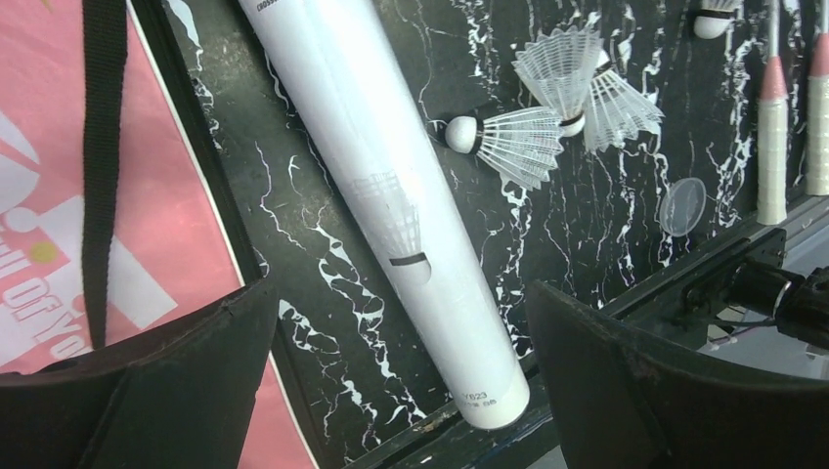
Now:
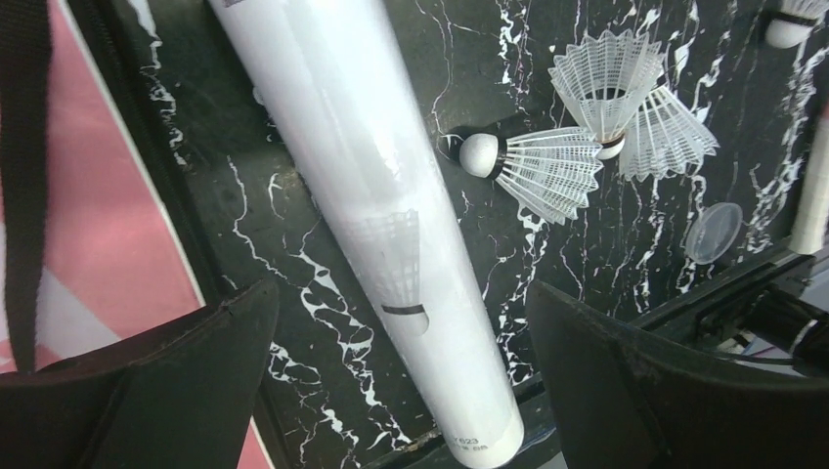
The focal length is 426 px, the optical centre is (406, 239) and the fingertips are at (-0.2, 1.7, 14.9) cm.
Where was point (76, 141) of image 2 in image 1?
[142, 128]
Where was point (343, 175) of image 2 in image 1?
[352, 140]
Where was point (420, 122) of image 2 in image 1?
[410, 98]
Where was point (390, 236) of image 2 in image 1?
[392, 189]
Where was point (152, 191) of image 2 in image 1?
[198, 169]
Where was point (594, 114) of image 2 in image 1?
[553, 92]
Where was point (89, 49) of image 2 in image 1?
[152, 54]
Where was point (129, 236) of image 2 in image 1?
[181, 214]
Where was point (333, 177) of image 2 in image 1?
[344, 143]
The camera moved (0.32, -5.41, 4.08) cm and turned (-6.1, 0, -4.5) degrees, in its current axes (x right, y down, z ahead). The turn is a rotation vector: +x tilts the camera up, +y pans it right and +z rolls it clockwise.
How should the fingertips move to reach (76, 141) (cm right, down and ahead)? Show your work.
In image 1: (142, 128)
Lens distortion: small
Without the rotation = (142, 128) rotated by (6.1, 0, 4.5) degrees = (144, 57)
Disparity in y = 57 - 141 = -84 px
Pixels from centre = 57 - 239 = -182 px
Depth = (focal length * move down - pixels from centre * move ahead) / disparity = (426 * (-5.41) - (-182) * 4.08) / (-84) = (-2304.66 - (-742.56)) / (-84) = -1562.1 / (-84) = 18.6 cm
Right of the camera ~ -14.6 cm
Down from the camera ~ -4.4 cm
From the fingertips = (right, down, depth) - fingertips = (-14.6, -4.4, 18.6) - (-0.2, 1.7, 14.9) = (-14.4, -6.1, 3.7) cm
Between the fingers? no
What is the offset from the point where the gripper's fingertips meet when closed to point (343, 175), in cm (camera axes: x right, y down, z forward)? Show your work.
In image 1: (352, 140)
Lens distortion: small
Without the rotation = (352, 140) rotated by (6.1, 0, 4.5) degrees = (360, 87)
Disparity in y = 87 - 175 = -88 px
Pixels from centre = 87 - 239 = -152 px
Depth = (focal length * move down - pixels from centre * move ahead) / disparity = (426 * (-5.41) - (-152) * 4.08) / (-88) = (-2304.66 - (-620.16)) / (-88) = -1684.5 / (-88) = 19.1 cm
Right of the camera = (x - centre x) * depth / focal length = (343 - 406) * 19.1 / 426 = -2.8 cm
Down from the camera = (y - centre y) * depth / focal length = (175 - 239) * 19.1 / 426 = -2.9 cm
From the fingertips = (right, down, depth) - fingertips = (-2.8, -2.9, 19.1) - (-0.2, 1.7, 14.9) = (-2.6, -4.6, 4.2) cm
Between the fingers? no
